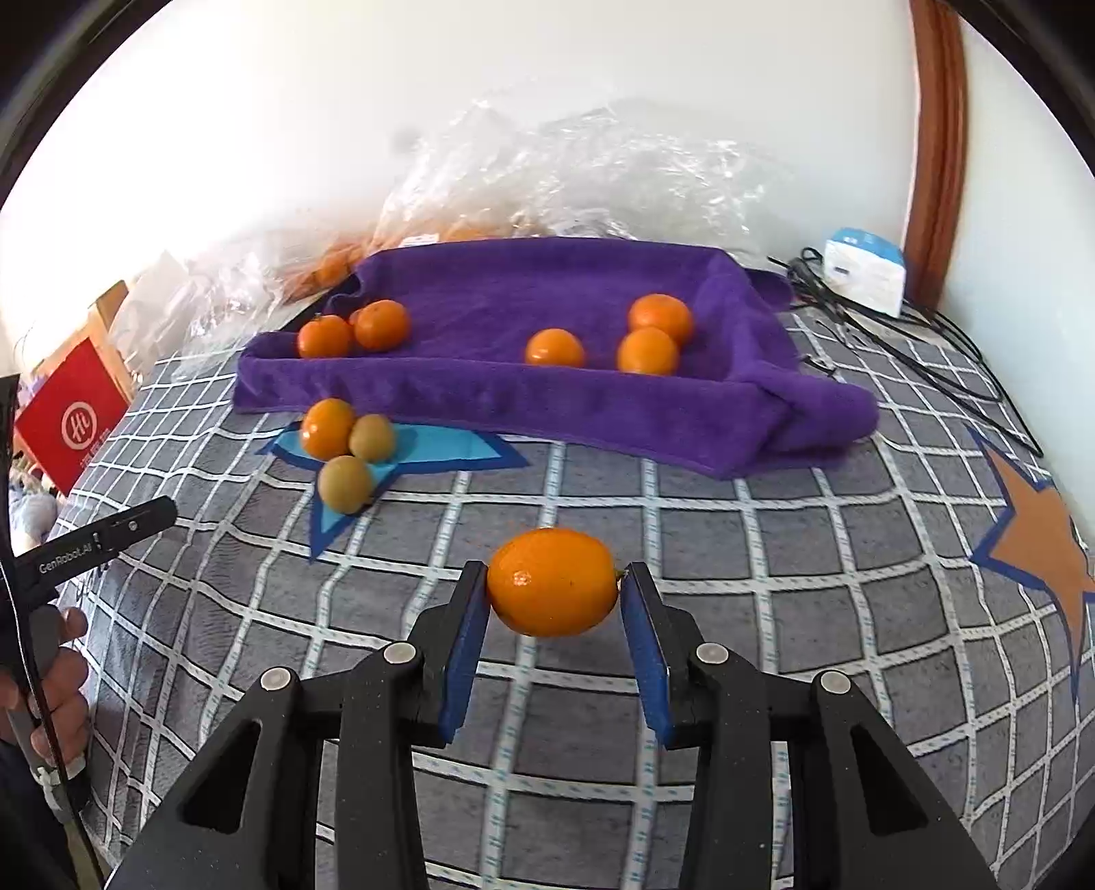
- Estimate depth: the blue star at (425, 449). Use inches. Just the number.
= 8.3
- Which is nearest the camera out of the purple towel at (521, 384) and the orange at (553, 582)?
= orange
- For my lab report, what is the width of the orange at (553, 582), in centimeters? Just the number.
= 3.5
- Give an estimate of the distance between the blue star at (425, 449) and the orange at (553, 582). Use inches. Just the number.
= 5.2
